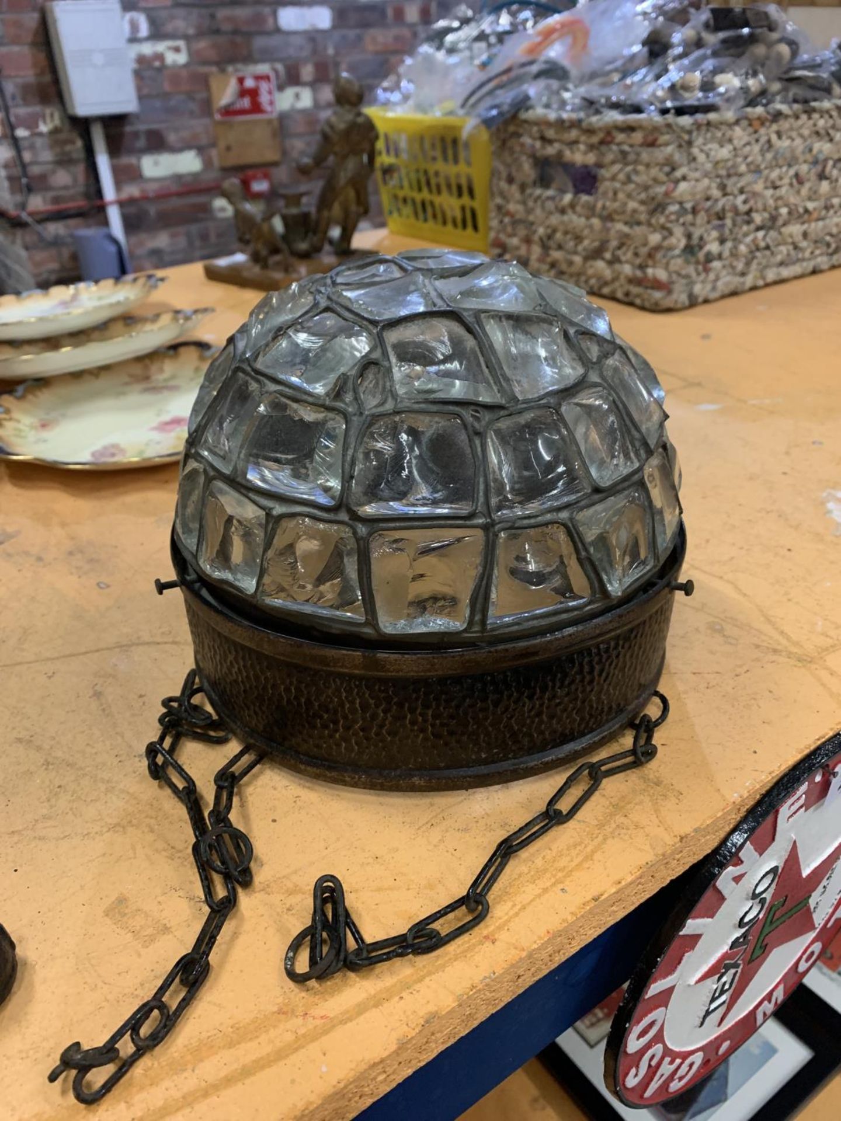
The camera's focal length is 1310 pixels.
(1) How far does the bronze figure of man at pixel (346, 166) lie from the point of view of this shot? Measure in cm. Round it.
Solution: 131 cm
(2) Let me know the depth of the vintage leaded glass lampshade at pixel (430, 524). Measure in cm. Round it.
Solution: 71 cm
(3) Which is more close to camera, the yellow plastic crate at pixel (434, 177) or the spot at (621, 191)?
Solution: The spot at (621, 191)
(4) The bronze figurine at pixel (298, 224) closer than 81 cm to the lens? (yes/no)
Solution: No
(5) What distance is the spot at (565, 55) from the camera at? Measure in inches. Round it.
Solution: 50 in
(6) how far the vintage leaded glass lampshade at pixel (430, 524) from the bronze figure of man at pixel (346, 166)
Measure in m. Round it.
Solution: 0.71 m
